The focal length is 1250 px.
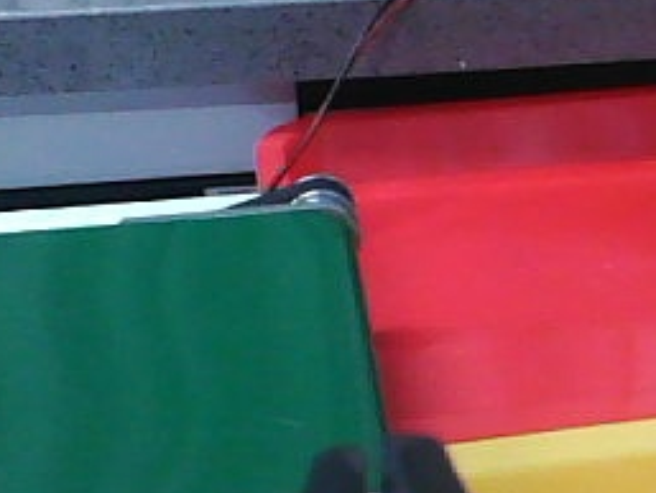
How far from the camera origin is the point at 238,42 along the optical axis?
559 millimetres

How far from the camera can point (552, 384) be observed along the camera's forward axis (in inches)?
17.66

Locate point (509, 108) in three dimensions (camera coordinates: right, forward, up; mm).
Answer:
(85, 586, 65)

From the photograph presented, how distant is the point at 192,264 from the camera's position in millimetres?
397

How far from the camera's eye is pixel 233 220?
1.380 feet

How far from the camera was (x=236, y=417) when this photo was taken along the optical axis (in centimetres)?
32.6

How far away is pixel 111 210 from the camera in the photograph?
594 millimetres

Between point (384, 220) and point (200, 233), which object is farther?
point (384, 220)

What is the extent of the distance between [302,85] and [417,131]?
5.8 cm

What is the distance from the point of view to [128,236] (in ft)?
1.359

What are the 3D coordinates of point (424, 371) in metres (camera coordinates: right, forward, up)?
(0.035, 0.459, -0.046)

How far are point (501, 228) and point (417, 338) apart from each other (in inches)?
3.79

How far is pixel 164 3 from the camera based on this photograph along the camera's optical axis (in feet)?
1.824

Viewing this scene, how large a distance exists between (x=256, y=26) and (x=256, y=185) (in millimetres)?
87

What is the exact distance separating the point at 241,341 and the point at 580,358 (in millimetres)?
157

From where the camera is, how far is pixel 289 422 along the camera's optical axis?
322mm

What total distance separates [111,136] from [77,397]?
273mm

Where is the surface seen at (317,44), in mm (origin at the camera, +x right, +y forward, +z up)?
(-5, 561, 91)

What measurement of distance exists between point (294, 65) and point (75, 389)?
26.0cm
